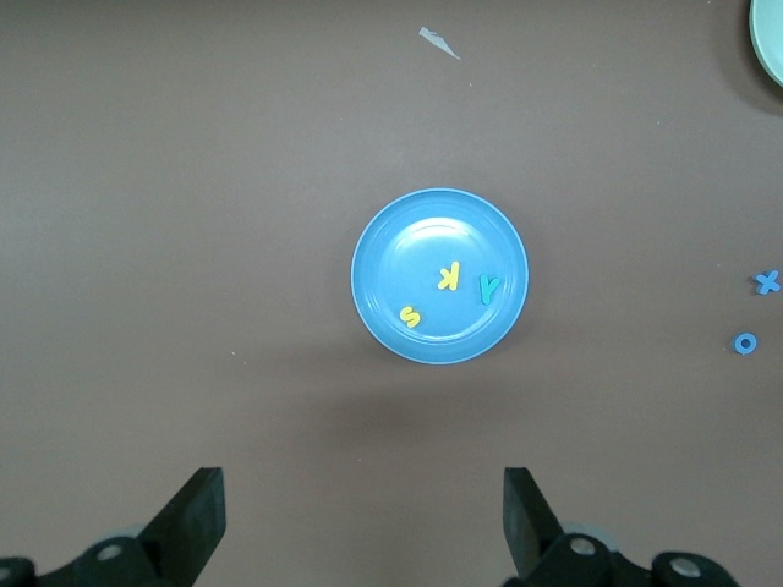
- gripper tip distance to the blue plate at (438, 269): 40 centimeters
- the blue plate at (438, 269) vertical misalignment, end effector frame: 6 centimeters up
